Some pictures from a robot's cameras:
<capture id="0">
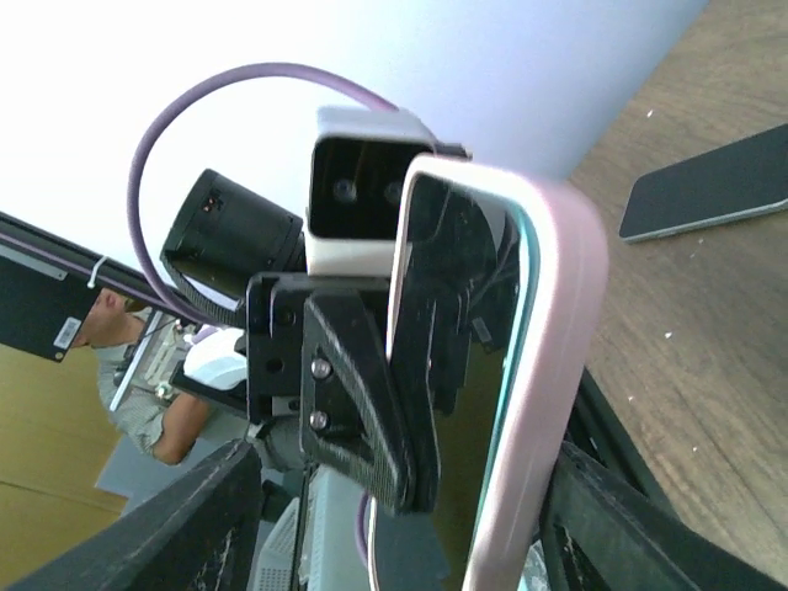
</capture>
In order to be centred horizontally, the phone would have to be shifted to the left.
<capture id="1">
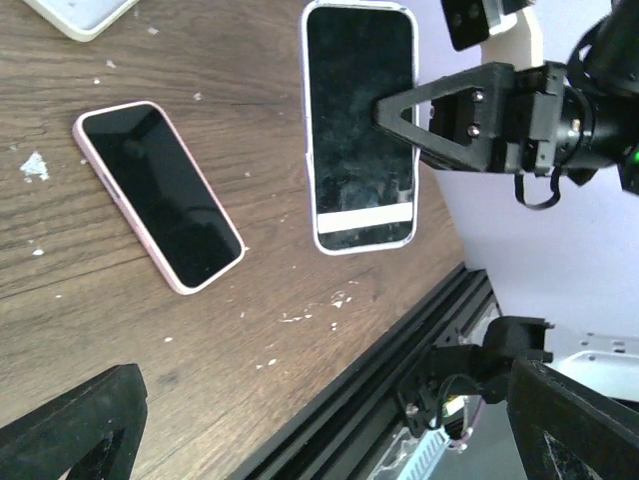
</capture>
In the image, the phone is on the left.
